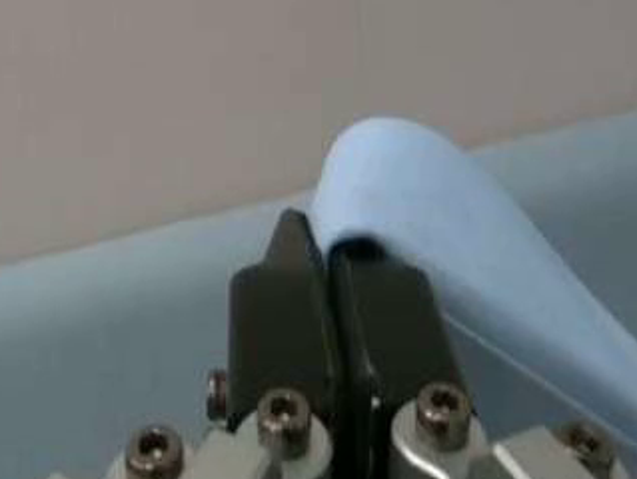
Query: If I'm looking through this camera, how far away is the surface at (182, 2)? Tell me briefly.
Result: Approximately 65.9 centimeters.
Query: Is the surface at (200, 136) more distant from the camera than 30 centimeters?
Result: yes
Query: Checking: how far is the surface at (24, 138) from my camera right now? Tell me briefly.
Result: About 66.0 centimeters from the camera.
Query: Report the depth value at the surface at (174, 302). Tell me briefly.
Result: I'd say 62.5 centimeters.
